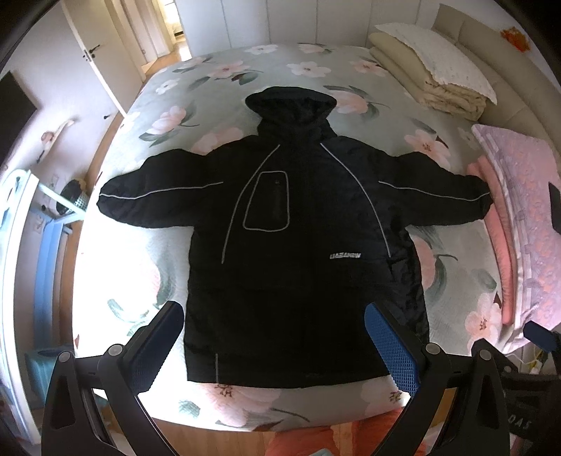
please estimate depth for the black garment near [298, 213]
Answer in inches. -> 19.8 inches
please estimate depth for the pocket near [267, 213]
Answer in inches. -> 20.0 inches
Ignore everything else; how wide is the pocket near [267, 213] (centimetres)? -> 9.5 centimetres
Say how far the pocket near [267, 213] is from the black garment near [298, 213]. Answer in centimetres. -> 7.3 centimetres
